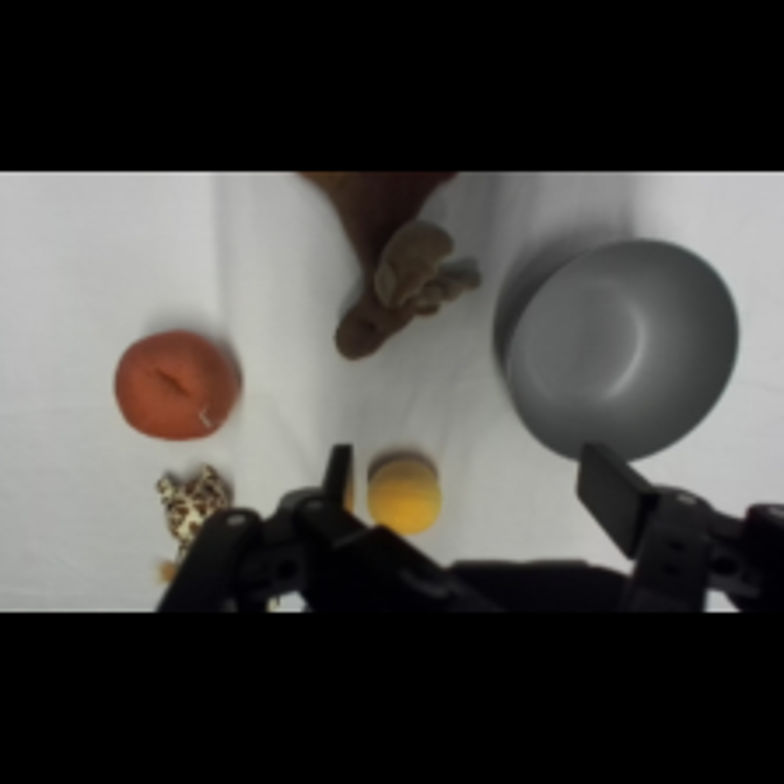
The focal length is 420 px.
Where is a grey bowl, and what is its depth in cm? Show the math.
Location: (628, 348)
Edges: (550, 279), (696, 425)
Apparent size = √((696 - 550)² + (425 - 279)²) = 206 px
True size ≈ 17.0 cm
Depth = focal length · true size / apparent size = 420 · 17.0 / 206 = 34.7 cm
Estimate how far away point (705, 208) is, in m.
0.350
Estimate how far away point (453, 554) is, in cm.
45.3
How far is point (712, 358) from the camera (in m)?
0.338
